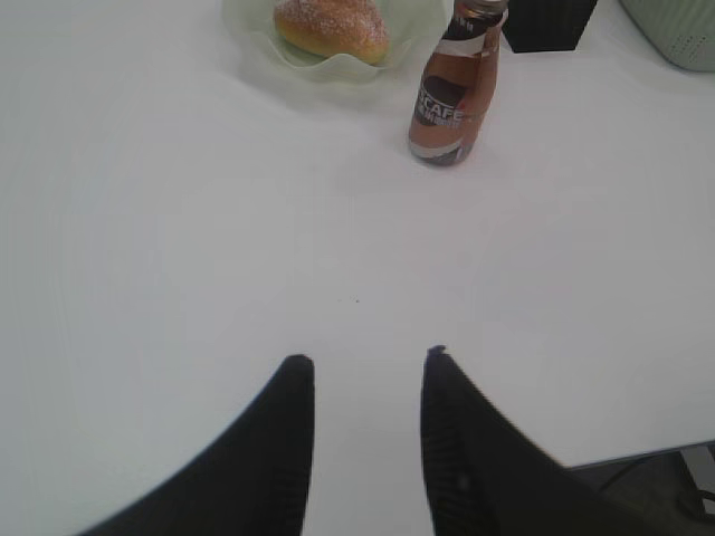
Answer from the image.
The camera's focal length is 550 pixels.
point 449,518 camera range ... 9cm.
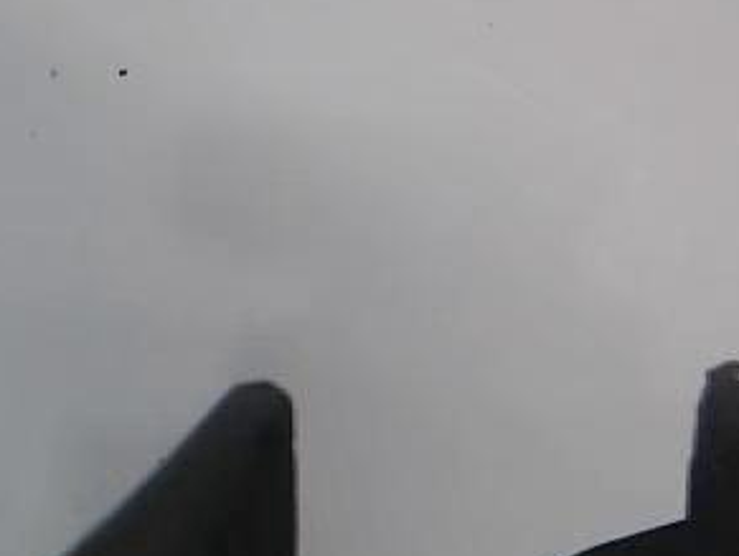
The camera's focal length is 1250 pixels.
point 506,21 camera range ... 27cm.
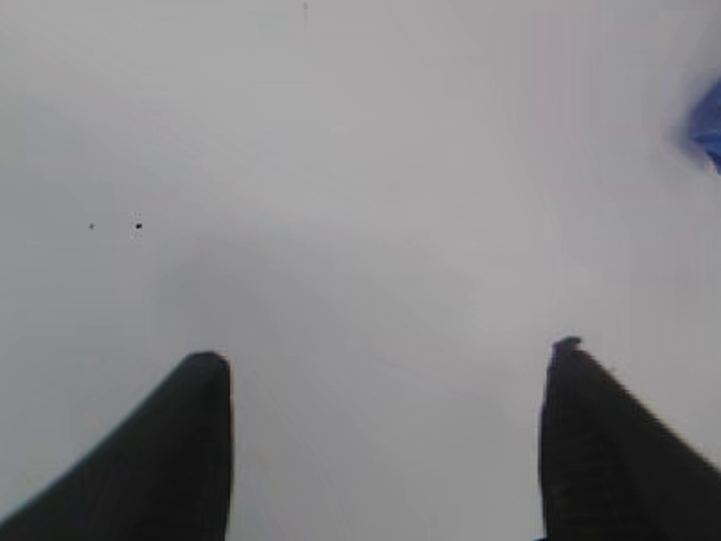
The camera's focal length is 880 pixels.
point 117,367 camera range ... 27cm.
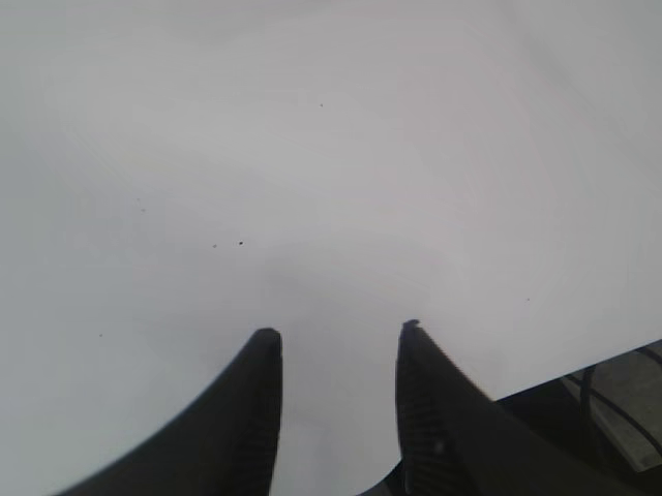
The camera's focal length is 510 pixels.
point 536,260 camera range ... 29cm.
